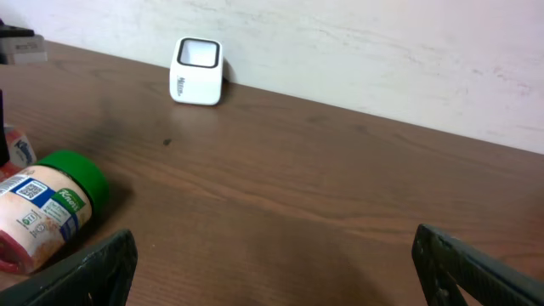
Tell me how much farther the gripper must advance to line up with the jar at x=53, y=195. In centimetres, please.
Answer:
10.4 cm forward.
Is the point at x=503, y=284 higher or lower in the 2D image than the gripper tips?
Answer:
In the 2D image, the point at x=503, y=284 appears lower than the gripper tips.
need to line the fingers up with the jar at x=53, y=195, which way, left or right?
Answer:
My answer: left.
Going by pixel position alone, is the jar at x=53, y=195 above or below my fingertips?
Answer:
The jar at x=53, y=195 appears above the fingertips in the frame.
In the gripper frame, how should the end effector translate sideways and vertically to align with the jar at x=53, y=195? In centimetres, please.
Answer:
Move 16.7 cm left and 4.6 cm down.
